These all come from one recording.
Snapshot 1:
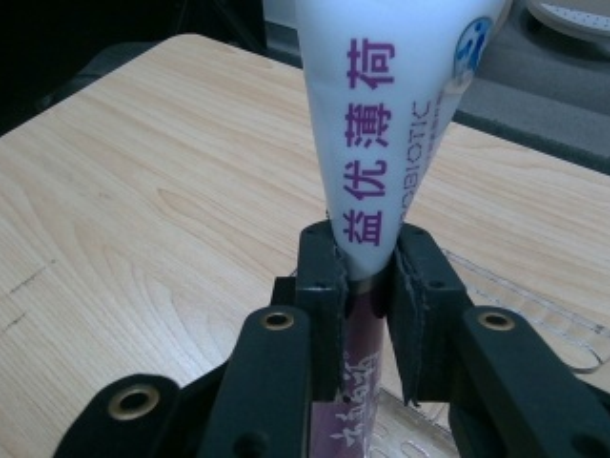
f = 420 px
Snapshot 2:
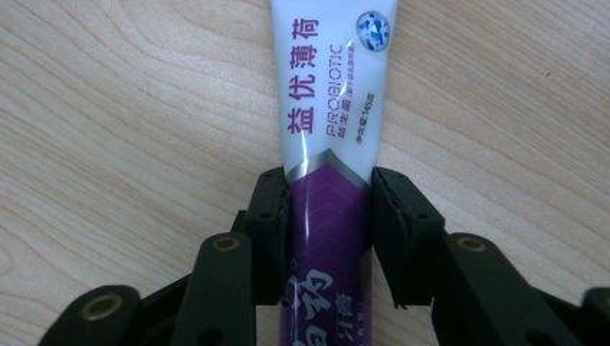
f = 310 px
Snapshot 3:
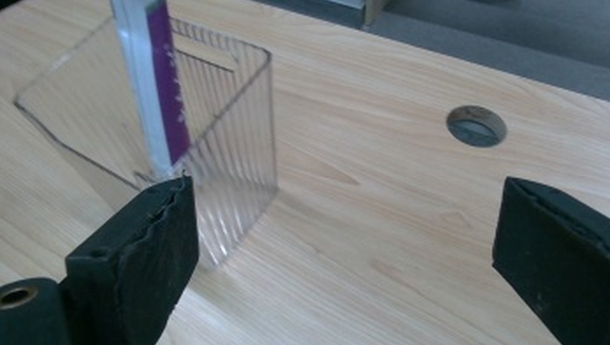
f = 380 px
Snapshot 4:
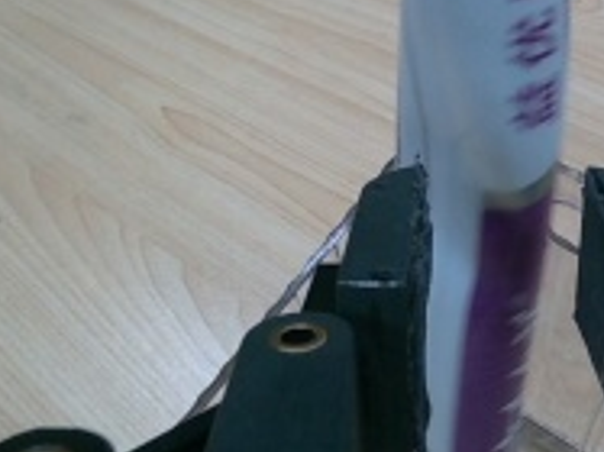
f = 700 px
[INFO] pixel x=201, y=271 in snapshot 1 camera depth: 0.258 m
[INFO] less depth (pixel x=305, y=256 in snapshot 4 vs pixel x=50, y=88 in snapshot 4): Pixel x=305, y=256 in snapshot 4
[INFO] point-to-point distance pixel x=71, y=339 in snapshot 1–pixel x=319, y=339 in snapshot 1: 0.210 m
